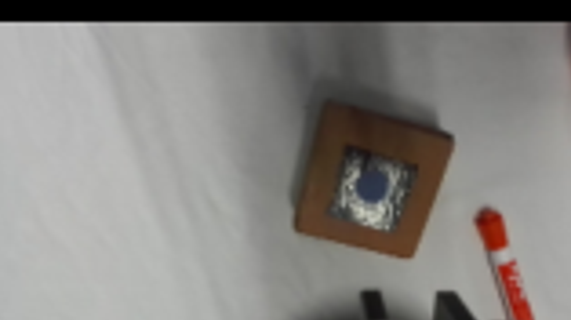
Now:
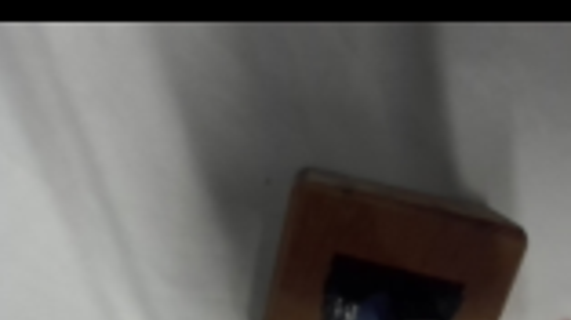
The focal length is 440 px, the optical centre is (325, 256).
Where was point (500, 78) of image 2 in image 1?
[447, 47]
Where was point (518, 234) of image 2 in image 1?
[449, 138]
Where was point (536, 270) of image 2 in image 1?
[468, 171]
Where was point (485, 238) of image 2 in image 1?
[430, 138]
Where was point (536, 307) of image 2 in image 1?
[468, 195]
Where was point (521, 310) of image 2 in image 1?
[459, 197]
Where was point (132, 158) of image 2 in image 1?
[224, 89]
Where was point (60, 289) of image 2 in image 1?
[173, 171]
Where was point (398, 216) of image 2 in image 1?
[381, 124]
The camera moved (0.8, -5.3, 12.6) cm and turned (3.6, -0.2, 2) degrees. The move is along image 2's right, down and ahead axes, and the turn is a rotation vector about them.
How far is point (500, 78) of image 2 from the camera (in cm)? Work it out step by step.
Match in image 1: (447, 47)
Lens distortion: small
Corrected for the turn = (447, 47) rotated by (-3.6, 0.2, -2) degrees = (439, 76)
Disparity in x = 439 - 500 = -61 px
Pixels from centre = 439 - 325 = 114 px
Depth = (focal length * move right - pixels from centre * move ahead) / disparity = (440 * 0.8 - 114 * 12.6) / (-61) = (352 - 1436.4) / (-61) = -1084.4 / (-61) = 17.8 cm
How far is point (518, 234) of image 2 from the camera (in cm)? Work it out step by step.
Match in image 1: (449, 138)
Lens distortion: small
Corrected for the turn = (449, 138) rotated by (-3.6, 0.2, -2) degrees = (445, 163)
Disparity in x = 445 - 518 = -73 px
Pixels from centre = 445 - 325 = 120 px
Depth = (focal length * move right - pixels from centre * move ahead) / disparity = (440 * 0.8 - 120 * 12.6) / (-73) = (352 - 1512) / (-73) = -1160 / (-73) = 15.9 cm
